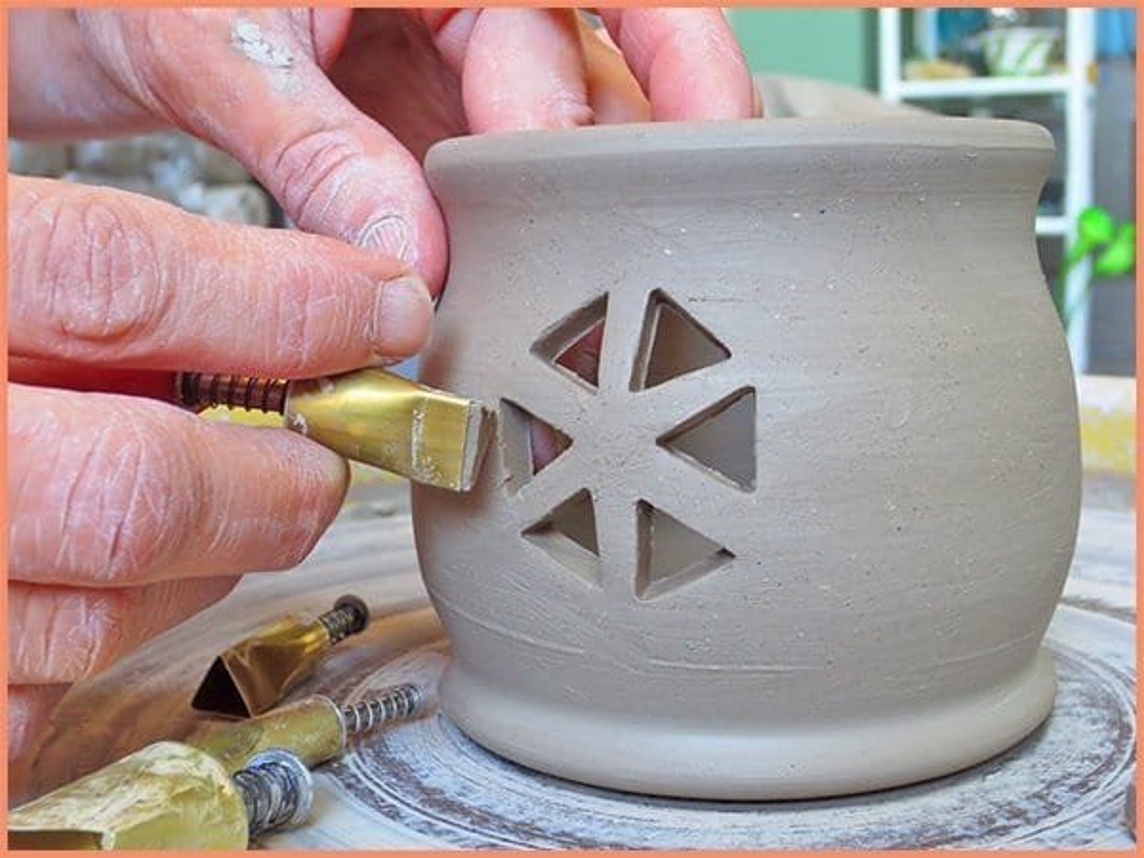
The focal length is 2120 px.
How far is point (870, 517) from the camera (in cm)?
30.6
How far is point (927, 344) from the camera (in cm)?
31.0
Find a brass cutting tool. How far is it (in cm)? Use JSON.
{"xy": [363, 418], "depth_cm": 32.4}
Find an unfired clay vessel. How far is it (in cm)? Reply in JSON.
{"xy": [752, 450], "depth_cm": 32.9}
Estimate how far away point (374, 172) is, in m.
0.356
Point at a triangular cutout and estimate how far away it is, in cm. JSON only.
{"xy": [672, 344], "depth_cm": 33.9}
